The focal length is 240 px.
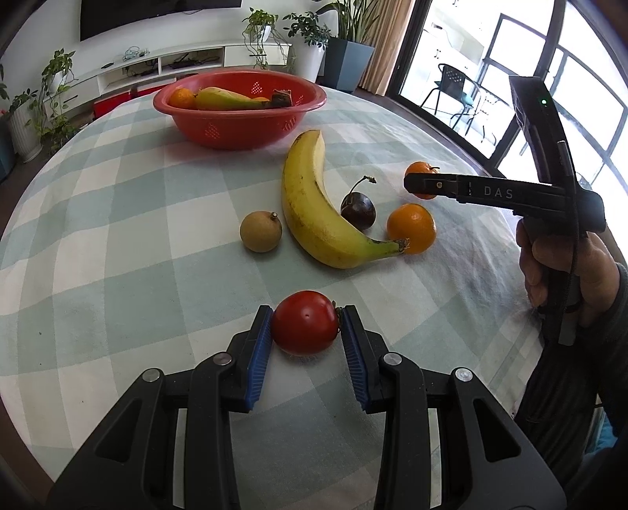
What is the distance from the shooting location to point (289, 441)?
97 mm

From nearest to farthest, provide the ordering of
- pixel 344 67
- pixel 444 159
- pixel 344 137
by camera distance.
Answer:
pixel 344 137 < pixel 444 159 < pixel 344 67

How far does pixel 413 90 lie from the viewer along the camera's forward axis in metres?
2.181

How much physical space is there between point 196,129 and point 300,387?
0.231 metres

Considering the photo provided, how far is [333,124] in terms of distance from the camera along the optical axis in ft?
1.038

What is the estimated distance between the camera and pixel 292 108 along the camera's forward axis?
0.191m

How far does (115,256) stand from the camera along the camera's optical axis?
13.9 centimetres

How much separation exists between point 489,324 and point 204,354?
0.215 meters

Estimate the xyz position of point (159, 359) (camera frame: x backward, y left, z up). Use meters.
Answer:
(-0.109, 0.083, -0.061)

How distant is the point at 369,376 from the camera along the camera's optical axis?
0.072m

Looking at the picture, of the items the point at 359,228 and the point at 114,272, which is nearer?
the point at 114,272

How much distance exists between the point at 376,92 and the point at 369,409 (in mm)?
2813

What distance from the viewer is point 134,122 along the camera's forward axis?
25.9cm

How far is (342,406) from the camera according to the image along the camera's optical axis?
4.46 inches

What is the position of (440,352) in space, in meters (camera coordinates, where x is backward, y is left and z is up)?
(-0.138, -0.092, -0.070)

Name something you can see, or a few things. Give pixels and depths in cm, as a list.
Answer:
- tablecloth (117, 243): 14.6 cm
- dark plum (358, 212): 18.1 cm
- red tomato (305, 322): 10.9 cm
- long yellow banana (314, 207): 15.7 cm
- small tan round fruit (260, 232): 15.2 cm
- red bowl (239, 130): 19.9 cm

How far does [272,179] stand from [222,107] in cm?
8.6

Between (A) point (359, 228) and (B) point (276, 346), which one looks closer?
(B) point (276, 346)
